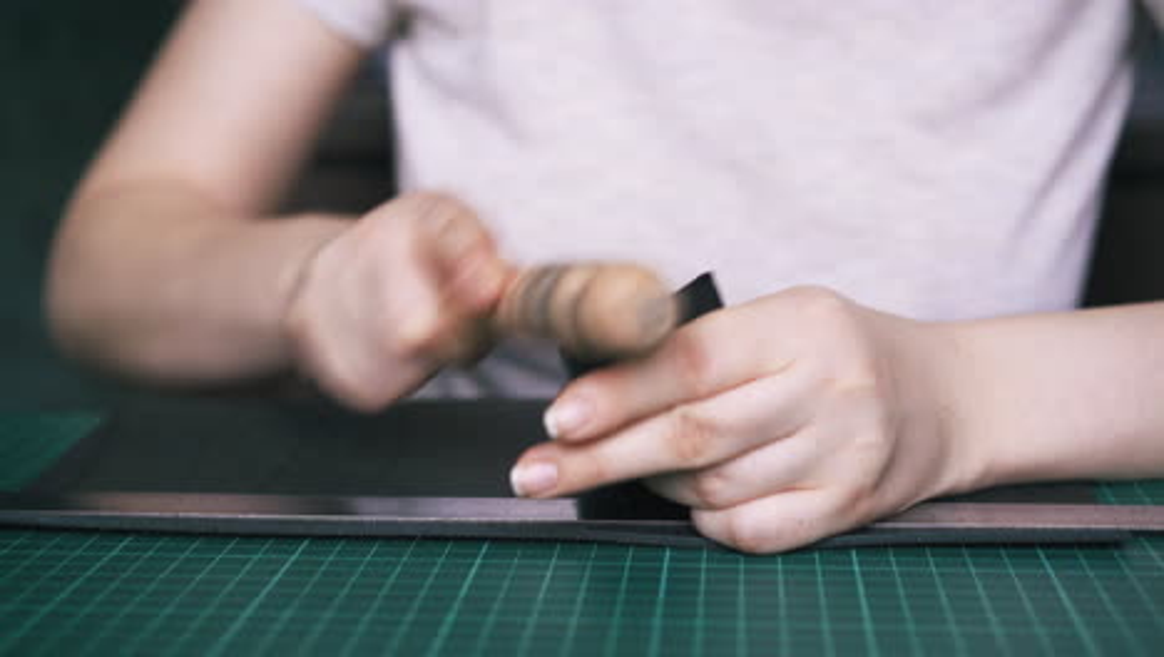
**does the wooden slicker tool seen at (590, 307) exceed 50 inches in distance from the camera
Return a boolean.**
False

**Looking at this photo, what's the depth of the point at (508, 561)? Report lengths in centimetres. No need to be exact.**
About 87 centimetres.

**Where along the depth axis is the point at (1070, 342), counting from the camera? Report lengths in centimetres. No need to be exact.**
About 96 centimetres.

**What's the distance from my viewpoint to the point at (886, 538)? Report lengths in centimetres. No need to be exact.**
About 88 centimetres.

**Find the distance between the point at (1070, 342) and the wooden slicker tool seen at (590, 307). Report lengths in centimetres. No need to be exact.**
About 35 centimetres.

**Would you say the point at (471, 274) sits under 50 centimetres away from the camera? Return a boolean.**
False

